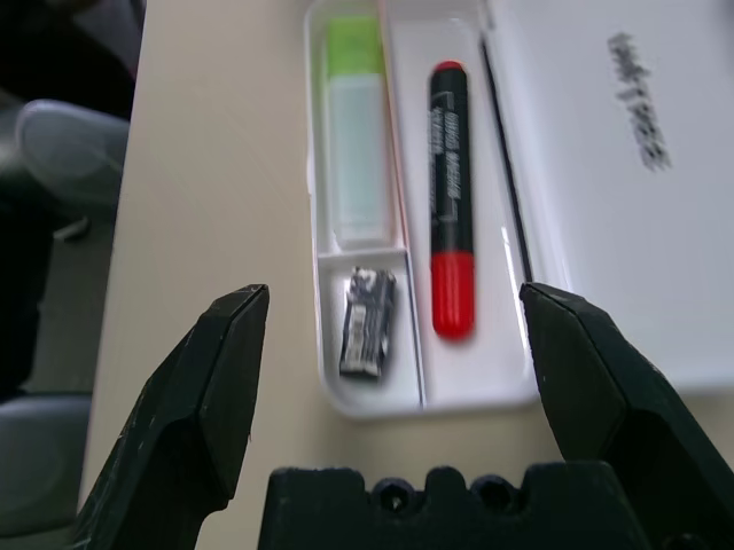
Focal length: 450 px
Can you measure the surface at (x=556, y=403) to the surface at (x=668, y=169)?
Approx. 9.1cm.
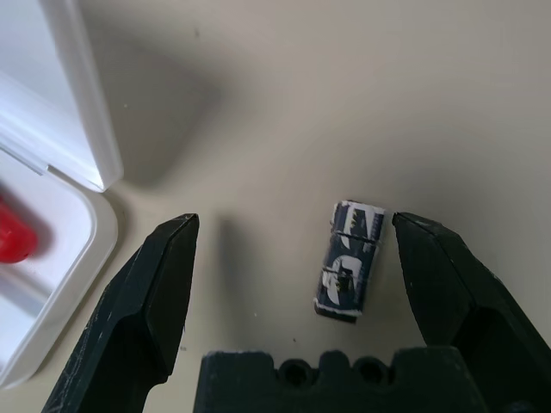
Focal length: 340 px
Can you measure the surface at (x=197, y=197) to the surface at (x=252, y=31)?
Approx. 7.7cm.
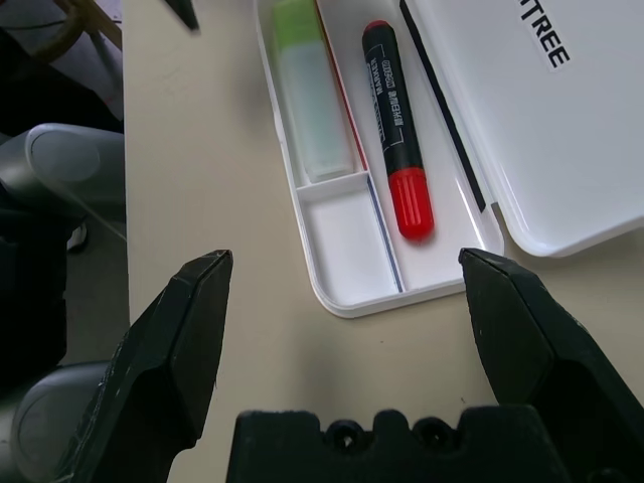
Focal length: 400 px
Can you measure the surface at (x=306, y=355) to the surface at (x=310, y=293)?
Approx. 2.8cm.
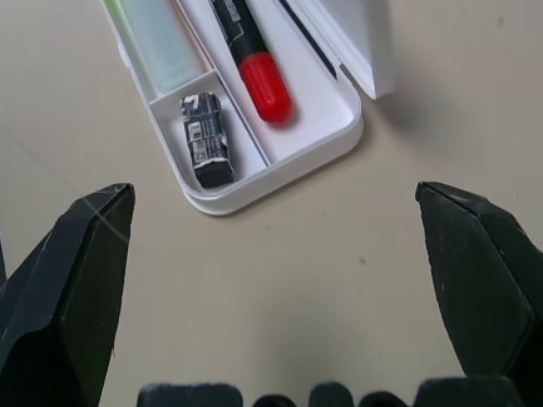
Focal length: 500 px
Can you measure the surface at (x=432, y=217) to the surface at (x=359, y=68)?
Approx. 11.5cm.
